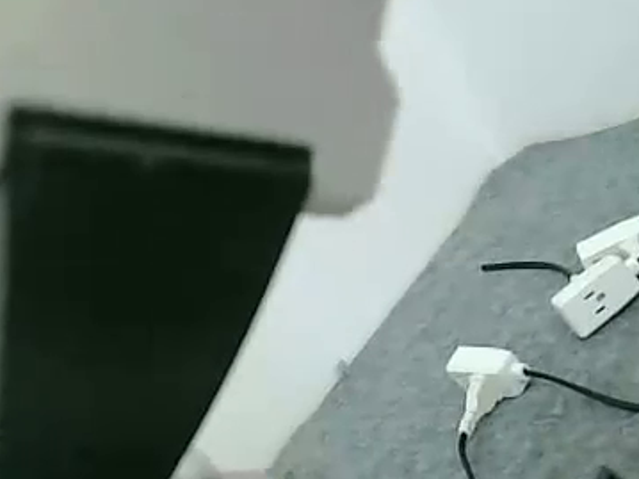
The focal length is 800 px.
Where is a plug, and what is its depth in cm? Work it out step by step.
Pixel: (597, 292)
Endpoints: (566, 319), (635, 262)
Apparent size = √((635 - 566)² + (319 - 262)²) = 89 px
Actual size ≈ 5.3 cm
Distance = focal length · actual size / apparent size = 800 · 5.3 / 89 = 47.6 cm
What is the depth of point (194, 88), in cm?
5.9
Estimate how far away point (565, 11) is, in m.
0.683
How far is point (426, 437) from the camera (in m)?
0.527
